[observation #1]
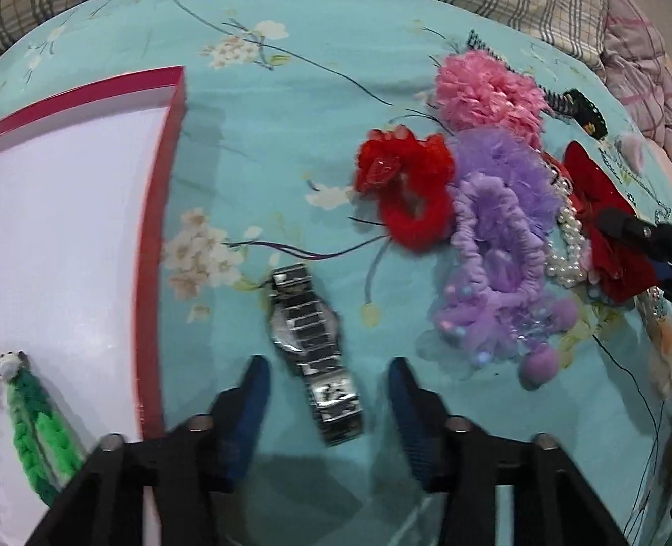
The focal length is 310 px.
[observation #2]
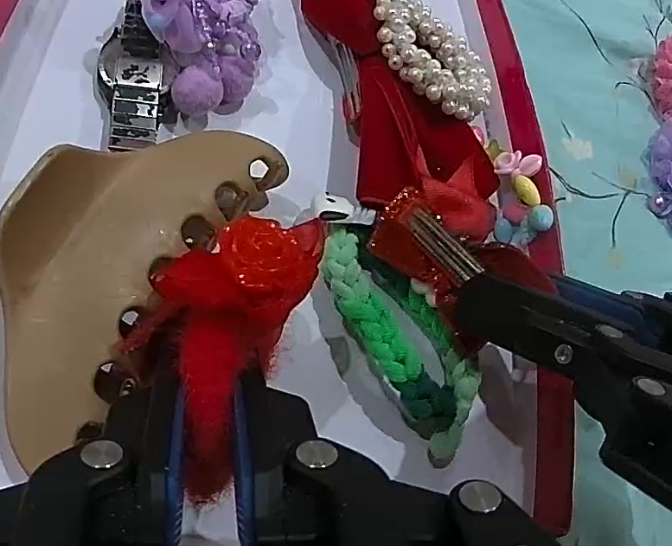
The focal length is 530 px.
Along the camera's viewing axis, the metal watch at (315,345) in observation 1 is 12 centimetres out.
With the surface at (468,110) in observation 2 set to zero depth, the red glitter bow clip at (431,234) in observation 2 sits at -4 centimetres.
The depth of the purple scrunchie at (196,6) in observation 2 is 15 centimetres.
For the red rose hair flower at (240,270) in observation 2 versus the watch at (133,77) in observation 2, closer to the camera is the red rose hair flower.
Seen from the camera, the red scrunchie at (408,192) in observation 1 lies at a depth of 14 centimetres.
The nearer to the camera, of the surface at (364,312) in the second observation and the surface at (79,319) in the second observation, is the surface at (79,319) in the second observation.
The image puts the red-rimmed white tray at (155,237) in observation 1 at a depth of 12 centimetres.
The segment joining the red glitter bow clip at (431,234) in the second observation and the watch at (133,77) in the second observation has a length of 10 centimetres.
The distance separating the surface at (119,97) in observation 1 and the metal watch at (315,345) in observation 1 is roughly 19 centimetres.
